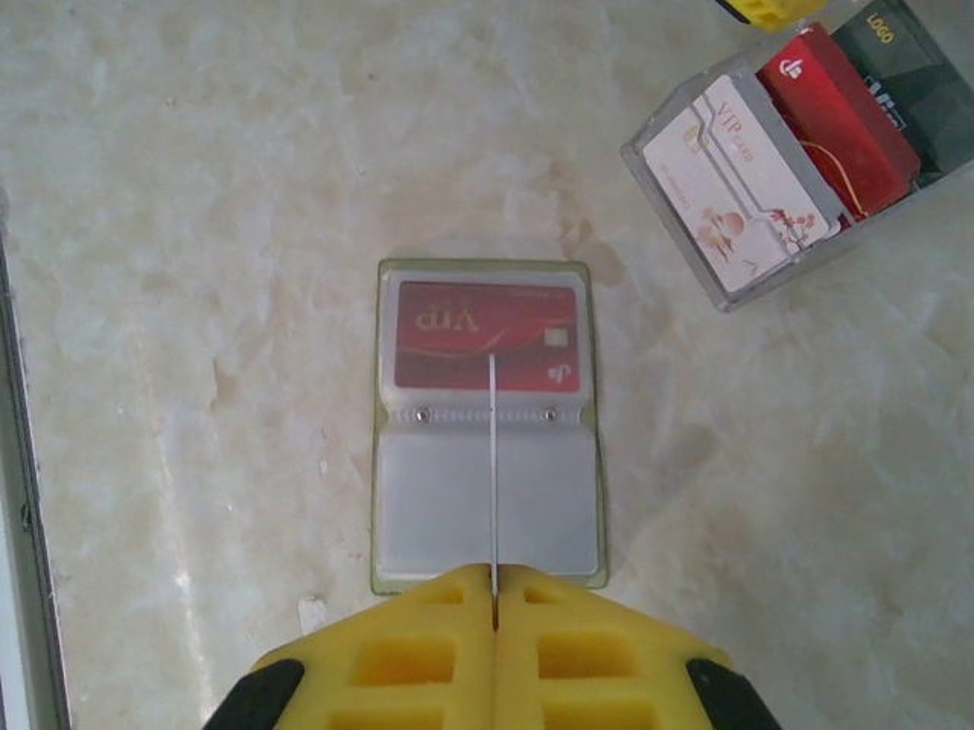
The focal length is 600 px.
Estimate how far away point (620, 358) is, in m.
0.298
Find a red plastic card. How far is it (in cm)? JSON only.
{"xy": [458, 327], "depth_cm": 28.3}
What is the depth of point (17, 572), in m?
0.253
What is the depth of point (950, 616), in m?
0.281
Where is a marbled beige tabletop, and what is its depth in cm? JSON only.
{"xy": [198, 304], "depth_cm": 28.7}
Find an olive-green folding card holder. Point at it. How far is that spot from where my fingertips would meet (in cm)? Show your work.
Where the fingertips would meet: pixel (491, 597), depth: about 9.3 cm
Olive-green folding card holder: pixel (442, 517), depth: about 26.4 cm
Ahead = object depth - fingertip depth = 26.4 - 9.3 = 17.1 cm
Right of the fingertips: about -2.1 cm
Down from the fingertips: about 2.9 cm
Straight-line distance = sqrt(ahead^2 + right^2 + down^2) = sqrt(17.1^2 + (-2.1)^2 + 2.9^2) = 17.5 cm
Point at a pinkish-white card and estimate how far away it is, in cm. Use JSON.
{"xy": [738, 192], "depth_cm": 28.6}
